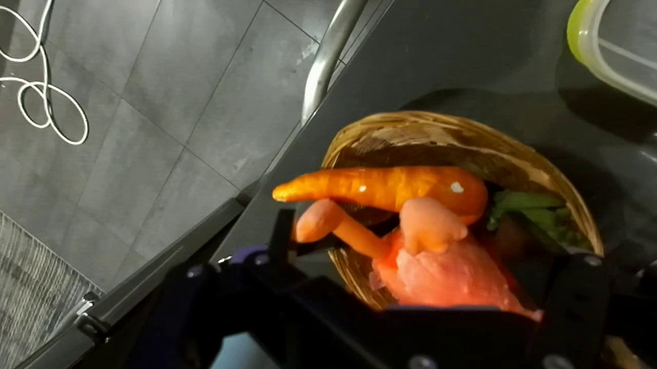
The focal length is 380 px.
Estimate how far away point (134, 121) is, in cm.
143.7
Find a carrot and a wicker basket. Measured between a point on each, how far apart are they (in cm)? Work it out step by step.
Carrot: at (380, 187), depth ~ 24.4 cm
Wicker basket: at (404, 137), depth ~ 25.3 cm
Gap in the image plane ~ 3.8 cm
Depth gap = 25.3 - 24.4 = 0.9 cm
Straight-line distance = sqrt(gap in the image plane**2 + depth gap**2) = sqrt(3.8**2 + 0.9**2) = 3.9 cm
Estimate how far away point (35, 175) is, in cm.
168.0
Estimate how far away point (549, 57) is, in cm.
26.4
